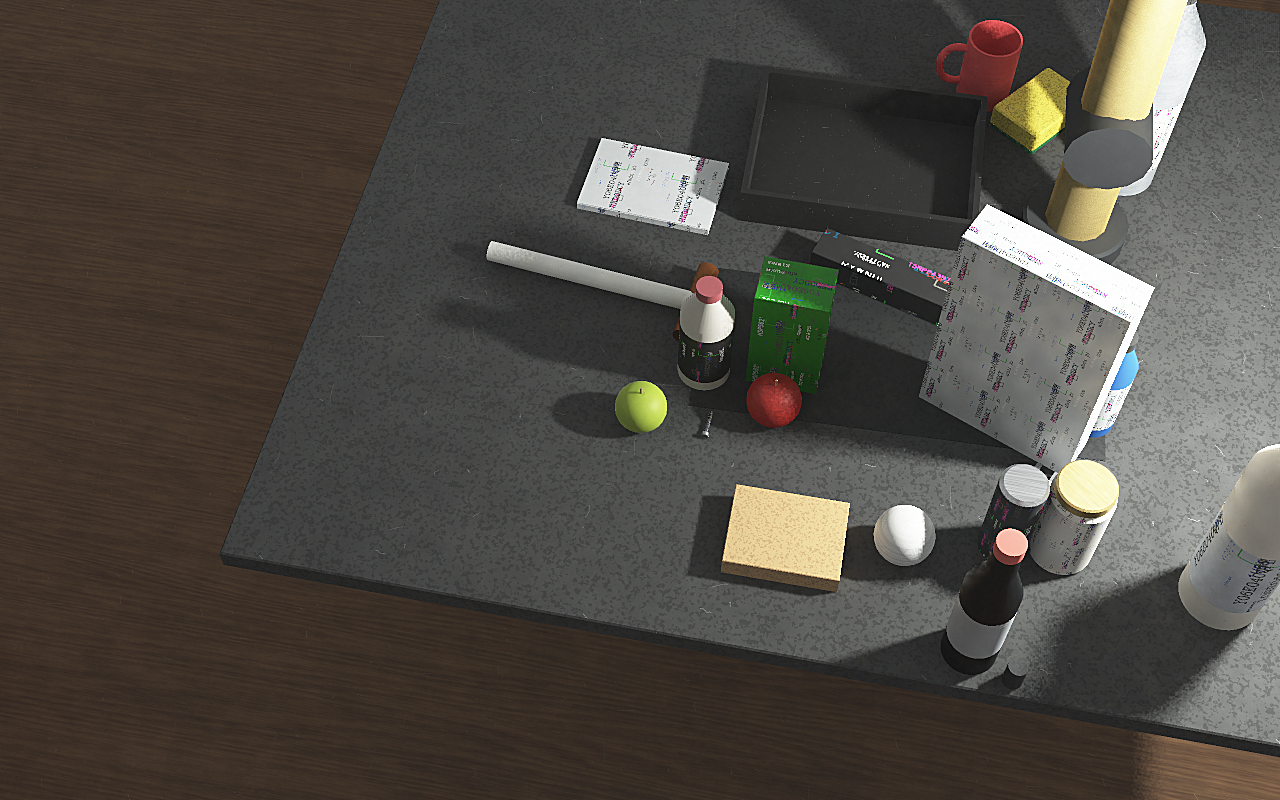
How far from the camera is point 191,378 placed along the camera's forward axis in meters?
2.727

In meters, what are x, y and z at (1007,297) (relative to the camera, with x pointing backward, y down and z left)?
(-1.654, -0.107, -0.385)

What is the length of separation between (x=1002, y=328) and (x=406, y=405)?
2.264ft

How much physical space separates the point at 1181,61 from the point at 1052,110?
248mm

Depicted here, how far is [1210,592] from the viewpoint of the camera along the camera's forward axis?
1661 millimetres

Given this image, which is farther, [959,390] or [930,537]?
[959,390]

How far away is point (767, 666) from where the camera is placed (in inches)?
95.55

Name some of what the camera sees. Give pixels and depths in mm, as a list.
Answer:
- bottle (706, 336): 1787 mm

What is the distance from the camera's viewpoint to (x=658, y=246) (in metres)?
2.002

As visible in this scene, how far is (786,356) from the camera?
5.987 ft

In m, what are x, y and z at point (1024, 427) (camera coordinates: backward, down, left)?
(-1.789, 0.031, -0.436)

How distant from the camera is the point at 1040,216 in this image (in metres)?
1.989

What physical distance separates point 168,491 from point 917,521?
1402 mm

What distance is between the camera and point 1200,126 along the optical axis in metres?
2.129

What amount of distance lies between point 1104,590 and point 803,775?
74.3 centimetres

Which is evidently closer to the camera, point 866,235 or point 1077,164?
point 1077,164

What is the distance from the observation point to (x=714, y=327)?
178.1 centimetres
